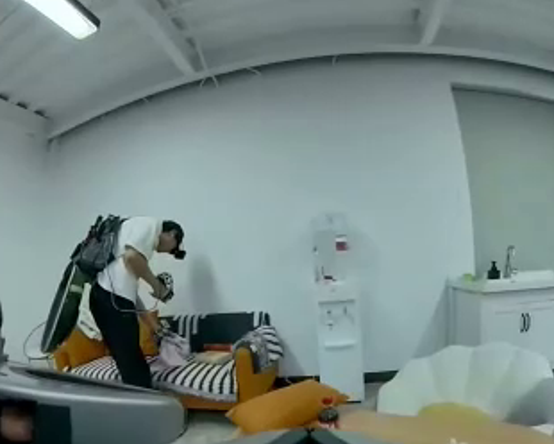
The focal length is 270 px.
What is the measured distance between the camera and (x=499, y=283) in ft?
4.09

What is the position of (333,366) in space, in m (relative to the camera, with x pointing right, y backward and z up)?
(0.349, -1.514, -0.905)

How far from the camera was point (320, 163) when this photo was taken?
2.10 metres

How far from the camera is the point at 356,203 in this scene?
1993mm

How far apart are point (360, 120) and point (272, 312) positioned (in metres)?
1.65

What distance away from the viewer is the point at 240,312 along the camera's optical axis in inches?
80.31

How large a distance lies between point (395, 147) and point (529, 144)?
132.6cm

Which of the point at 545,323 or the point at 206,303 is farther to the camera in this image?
the point at 206,303

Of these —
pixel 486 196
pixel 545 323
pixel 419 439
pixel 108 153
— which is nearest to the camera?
pixel 419 439

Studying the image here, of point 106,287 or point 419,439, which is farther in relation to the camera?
point 106,287

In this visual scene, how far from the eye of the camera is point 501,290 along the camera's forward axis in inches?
48.99

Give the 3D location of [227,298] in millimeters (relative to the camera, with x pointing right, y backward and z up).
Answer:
(-400, -2080, -588)

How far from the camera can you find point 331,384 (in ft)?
4.88

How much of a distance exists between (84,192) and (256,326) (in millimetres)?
2214

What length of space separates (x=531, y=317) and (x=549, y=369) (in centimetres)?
61.5

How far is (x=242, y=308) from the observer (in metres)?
2.04

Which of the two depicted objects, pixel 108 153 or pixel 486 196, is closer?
pixel 486 196

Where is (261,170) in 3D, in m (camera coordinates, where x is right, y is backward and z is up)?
(-0.120, -2.192, 0.401)

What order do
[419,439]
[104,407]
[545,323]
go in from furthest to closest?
1. [545,323]
2. [419,439]
3. [104,407]

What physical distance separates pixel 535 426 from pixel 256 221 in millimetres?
2074

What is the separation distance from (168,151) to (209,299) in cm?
134.5

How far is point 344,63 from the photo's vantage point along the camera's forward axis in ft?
7.26

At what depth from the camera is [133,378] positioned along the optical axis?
1.33 meters
